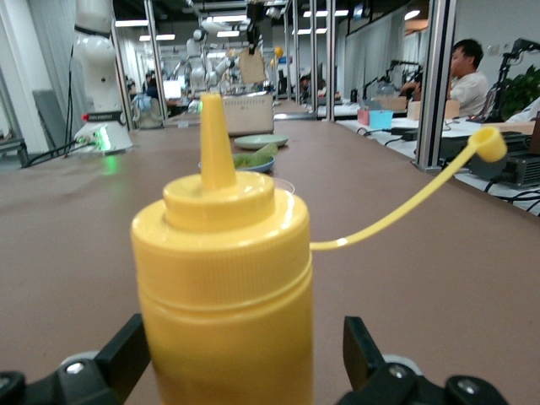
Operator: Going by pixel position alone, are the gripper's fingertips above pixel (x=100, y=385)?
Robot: yes
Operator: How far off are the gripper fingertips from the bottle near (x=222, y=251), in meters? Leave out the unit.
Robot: 0.087
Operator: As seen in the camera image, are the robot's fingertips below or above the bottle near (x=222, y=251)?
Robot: below
